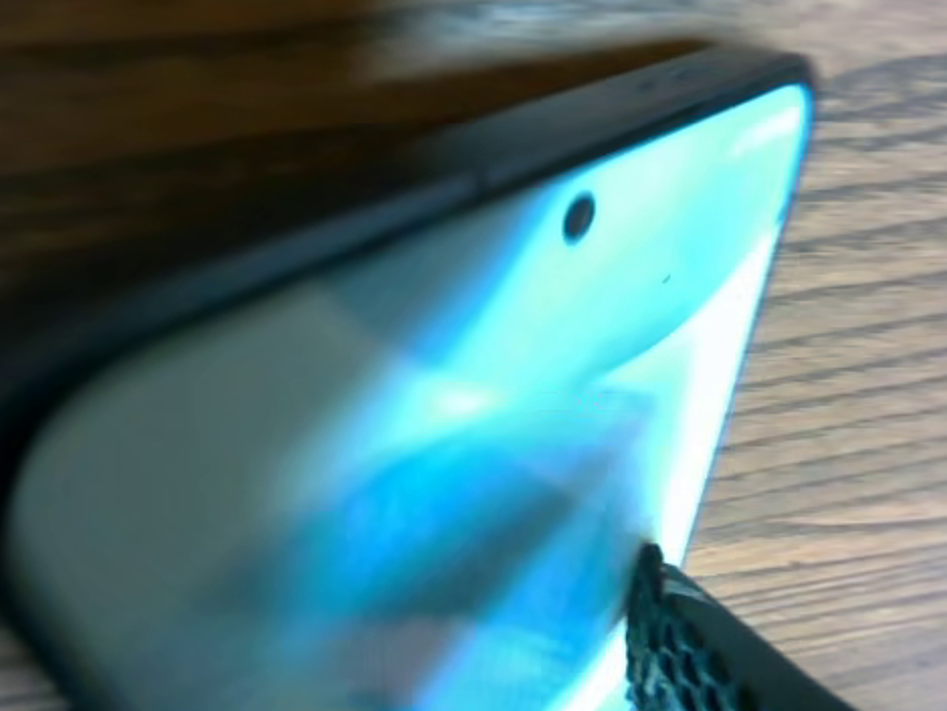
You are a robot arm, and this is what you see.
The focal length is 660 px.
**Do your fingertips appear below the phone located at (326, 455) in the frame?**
yes

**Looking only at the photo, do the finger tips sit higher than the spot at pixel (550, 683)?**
yes

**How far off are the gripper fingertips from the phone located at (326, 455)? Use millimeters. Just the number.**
38

